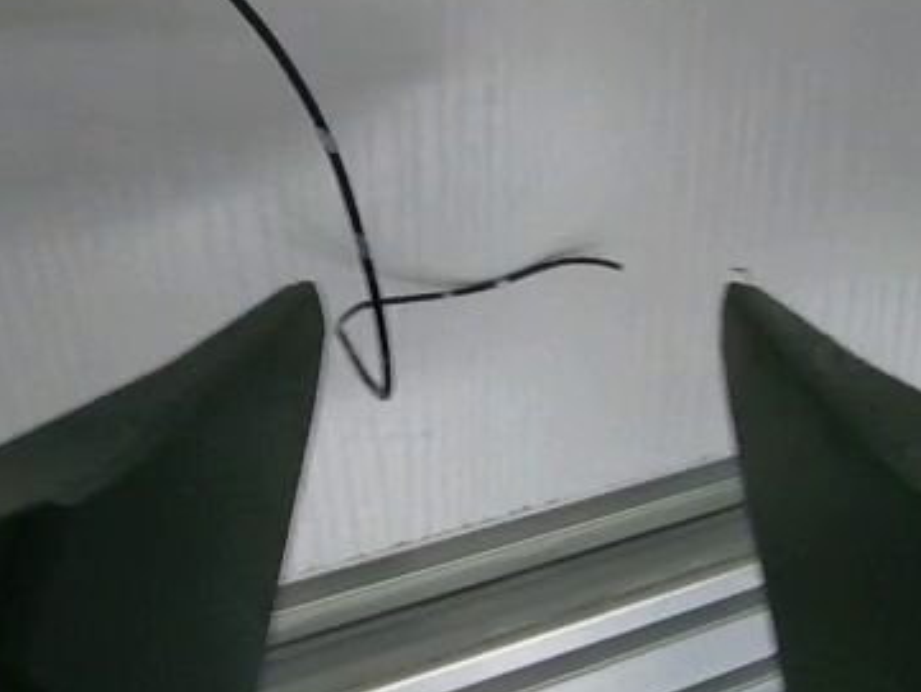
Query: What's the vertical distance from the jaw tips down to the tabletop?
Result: I'd estimate 0.06 metres.
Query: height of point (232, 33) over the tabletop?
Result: It's 0.00 metres up.
